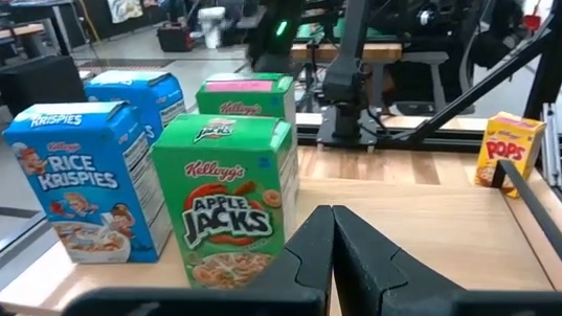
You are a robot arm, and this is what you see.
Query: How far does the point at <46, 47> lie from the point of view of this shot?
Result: That's 396.1 cm.
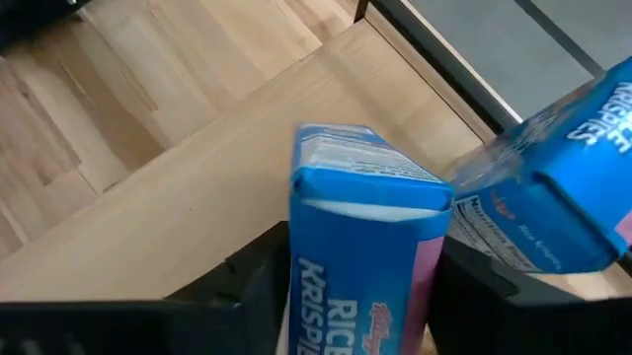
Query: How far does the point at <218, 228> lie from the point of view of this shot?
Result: That's 20.7 cm.
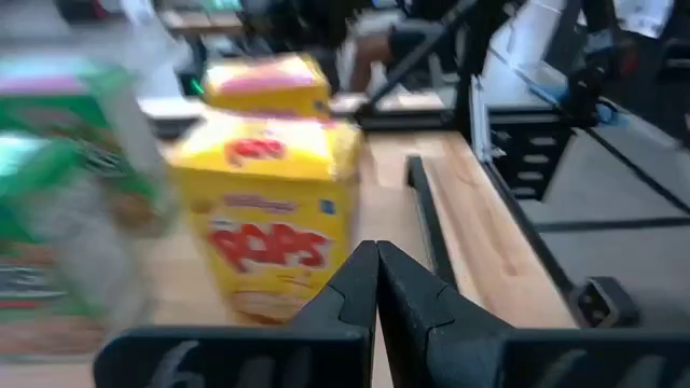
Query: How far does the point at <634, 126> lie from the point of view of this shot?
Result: That's 294.8 cm.
